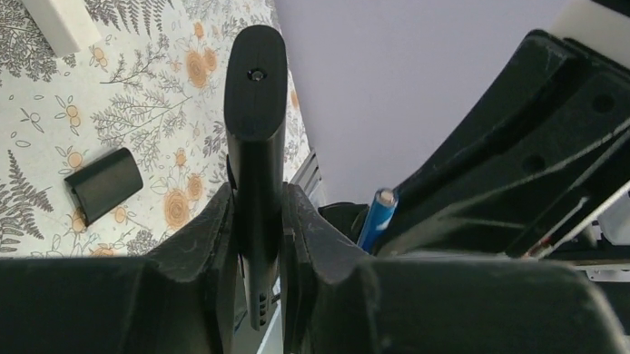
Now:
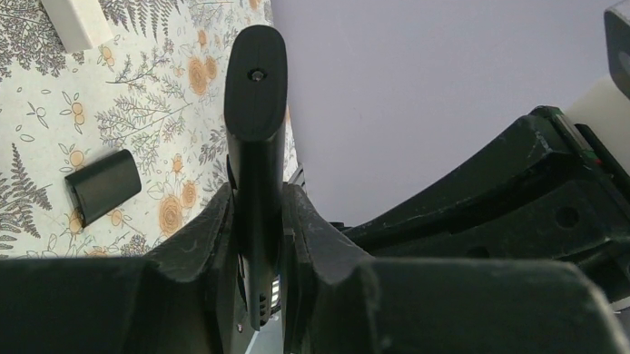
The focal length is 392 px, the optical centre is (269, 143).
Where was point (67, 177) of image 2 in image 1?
[66, 179]
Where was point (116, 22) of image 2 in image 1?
[106, 22]
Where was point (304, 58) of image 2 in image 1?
[309, 42]
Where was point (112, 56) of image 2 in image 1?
[104, 57]
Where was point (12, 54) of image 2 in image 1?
[1, 63]
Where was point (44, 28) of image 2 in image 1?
[32, 35]
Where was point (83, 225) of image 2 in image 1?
[86, 224]
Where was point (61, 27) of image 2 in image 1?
[48, 33]
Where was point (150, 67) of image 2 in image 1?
[145, 64]
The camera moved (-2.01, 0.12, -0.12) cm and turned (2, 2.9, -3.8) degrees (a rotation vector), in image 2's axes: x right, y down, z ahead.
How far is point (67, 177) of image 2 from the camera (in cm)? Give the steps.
In image 1: (66, 179)
Lens distortion: small
With the camera's turn undone = (66, 179) rotated by (-2, -2.9, 3.8) degrees = (37, 179)
Disparity in x = 37 - 67 = -30 px
Pixels from centre = 37 - 269 = -232 px
Depth = (focal length × move right - pixels from centre × move ahead) / disparity = (392 × (-2.01) - (-232) × (-0.12)) / (-30) = (-787.92 - 27.84) / (-30) = -815.76 / (-30) = 27.2 cm
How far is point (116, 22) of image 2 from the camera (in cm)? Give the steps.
In image 1: (106, 22)
Lens distortion: small
With the camera's turn undone = (106, 22) rotated by (-2, -2.9, 3.8) degrees = (92, 23)
Disparity in x = 92 - 116 = -24 px
Pixels from centre = 92 - 269 = -177 px
Depth = (focal length × move right - pixels from centre × move ahead) / disparity = (392 × (-2.01) - (-177) × (-0.12)) / (-24) = (-787.92 - 21.24) / (-24) = -809.16 / (-24) = 33.7 cm
